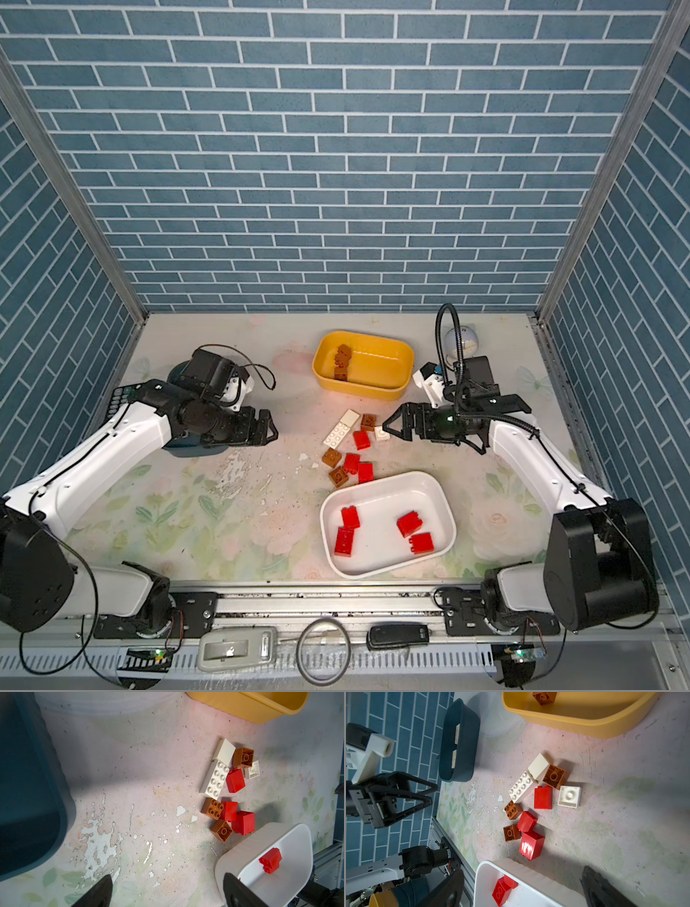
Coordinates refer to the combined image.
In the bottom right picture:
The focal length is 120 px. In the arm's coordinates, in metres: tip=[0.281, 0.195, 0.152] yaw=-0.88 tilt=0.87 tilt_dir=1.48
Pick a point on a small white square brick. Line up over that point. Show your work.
Small white square brick: at (569, 796)
Where the gripper would land: (574, 843)
Error right in the picture ≈ -0.002 m
Error up in the picture ≈ 0.073 m
Picture right, in the arm's axes = (cos(yaw), sin(yaw)) = (cos(-0.88), sin(-0.88)) = (0.637, -0.771)
Picture up, in the arm's axes = (-sin(yaw), cos(yaw)) = (0.771, 0.637)
Move = error right * picture right + error up * picture up = -0.002 * (0.637, -0.771) + 0.073 * (0.771, 0.637) = (0.055, 0.048) m
Goal = tip + move = (0.281, 0.195) + (0.055, 0.048) = (0.336, 0.243) m
Length of the move = sqrt(0.055^2 + 0.048^2) = 0.073 m
Lined up before moving (within 0.02 m)? 0.073 >= 0.02, so no
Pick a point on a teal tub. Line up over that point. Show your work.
Teal tub: at (461, 738)
Where the gripper would land: (574, 843)
Error right in the picture ≈ -0.292 m
Error up in the picture ≈ 0.259 m
Picture right, in the arm's axes = (cos(yaw), sin(yaw)) = (cos(-0.88), sin(-0.88)) = (0.637, -0.771)
Picture up, in the arm's axes = (-sin(yaw), cos(yaw)) = (0.771, 0.637)
Move = error right * picture right + error up * picture up = -0.292 * (0.637, -0.771) + 0.259 * (0.771, 0.637) = (0.014, 0.390) m
Goal = tip + move = (0.281, 0.195) + (0.014, 0.390) = (0.295, 0.585) m
Length of the move = sqrt(0.014^2 + 0.390^2) = 0.390 m
Lined up before moving (within 0.02 m)? 0.390 >= 0.02, so no
